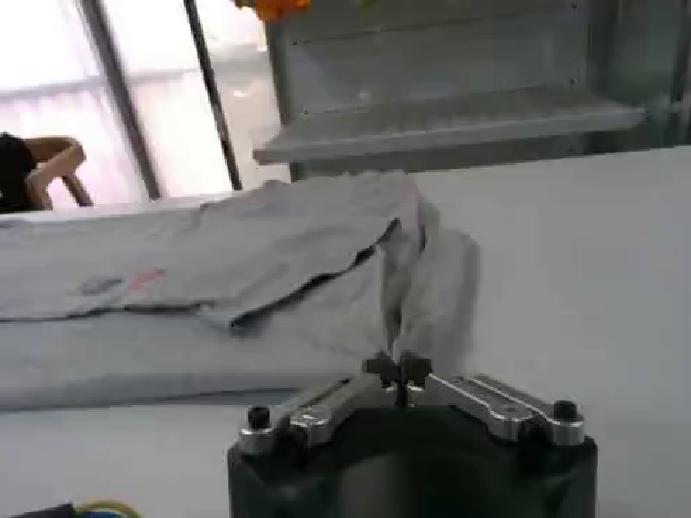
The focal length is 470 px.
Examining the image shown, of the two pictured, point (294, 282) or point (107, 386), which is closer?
point (107, 386)

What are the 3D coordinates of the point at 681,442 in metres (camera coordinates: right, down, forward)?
(0.141, 0.077, 0.181)

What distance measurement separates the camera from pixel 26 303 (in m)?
0.401

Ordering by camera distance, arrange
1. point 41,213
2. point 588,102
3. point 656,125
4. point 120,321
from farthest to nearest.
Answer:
point 588,102 > point 656,125 > point 41,213 > point 120,321

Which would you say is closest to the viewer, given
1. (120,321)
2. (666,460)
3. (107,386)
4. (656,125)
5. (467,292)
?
(666,460)

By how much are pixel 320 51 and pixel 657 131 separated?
92.5 centimetres

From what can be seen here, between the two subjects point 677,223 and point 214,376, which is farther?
point 677,223

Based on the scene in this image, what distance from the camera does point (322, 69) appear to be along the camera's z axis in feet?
4.614

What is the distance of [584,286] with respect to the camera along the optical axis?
29.6cm

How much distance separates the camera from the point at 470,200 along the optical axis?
18.44 inches

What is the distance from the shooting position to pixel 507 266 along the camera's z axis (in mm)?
337

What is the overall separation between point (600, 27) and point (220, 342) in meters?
1.367

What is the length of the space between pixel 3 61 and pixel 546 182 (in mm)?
2146

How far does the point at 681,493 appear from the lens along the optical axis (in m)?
0.163

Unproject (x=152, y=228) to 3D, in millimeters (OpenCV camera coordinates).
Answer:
(-209, -33, 527)

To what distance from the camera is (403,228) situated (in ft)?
1.291

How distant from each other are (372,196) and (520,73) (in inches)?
41.61

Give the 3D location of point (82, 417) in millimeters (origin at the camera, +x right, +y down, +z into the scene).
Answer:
(-144, 87, 266)

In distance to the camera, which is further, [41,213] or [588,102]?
[588,102]

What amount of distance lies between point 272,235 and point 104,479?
0.243m

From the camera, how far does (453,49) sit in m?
1.321

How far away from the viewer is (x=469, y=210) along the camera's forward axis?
44.5cm

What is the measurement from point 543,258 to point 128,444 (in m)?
0.291
